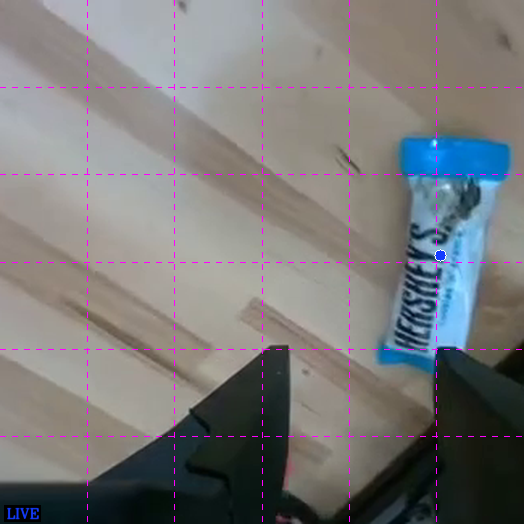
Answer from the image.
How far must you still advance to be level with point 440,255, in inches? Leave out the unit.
2.8
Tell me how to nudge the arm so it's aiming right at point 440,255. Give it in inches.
right: 1.1 / up: 0.2
